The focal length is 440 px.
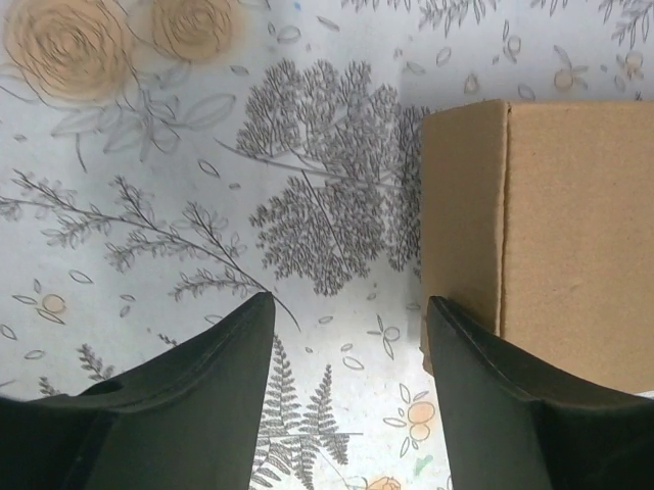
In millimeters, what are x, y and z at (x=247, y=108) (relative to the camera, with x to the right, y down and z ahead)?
(-29, -50, 165)

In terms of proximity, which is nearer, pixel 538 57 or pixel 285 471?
pixel 538 57

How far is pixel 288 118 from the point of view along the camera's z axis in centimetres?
16.7

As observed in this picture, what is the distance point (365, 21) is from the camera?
16.4 centimetres

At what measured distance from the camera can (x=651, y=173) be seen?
12.0 centimetres

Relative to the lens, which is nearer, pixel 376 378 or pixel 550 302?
pixel 550 302

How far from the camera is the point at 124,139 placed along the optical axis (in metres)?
0.163

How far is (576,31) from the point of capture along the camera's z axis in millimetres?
172

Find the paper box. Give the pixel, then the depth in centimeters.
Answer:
[640, 226], 12.3 centimeters

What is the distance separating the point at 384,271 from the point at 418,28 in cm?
9.6

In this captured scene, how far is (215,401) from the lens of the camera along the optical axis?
3.51 inches

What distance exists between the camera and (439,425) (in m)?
0.198

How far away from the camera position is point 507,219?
11.4 centimetres

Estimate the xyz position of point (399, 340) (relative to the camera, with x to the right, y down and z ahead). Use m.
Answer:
(0.031, 0.041, 0.188)

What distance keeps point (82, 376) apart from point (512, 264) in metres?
0.164

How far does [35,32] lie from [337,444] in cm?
19.4

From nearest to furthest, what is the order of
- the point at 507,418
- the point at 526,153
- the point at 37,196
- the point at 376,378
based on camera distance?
the point at 507,418, the point at 526,153, the point at 37,196, the point at 376,378
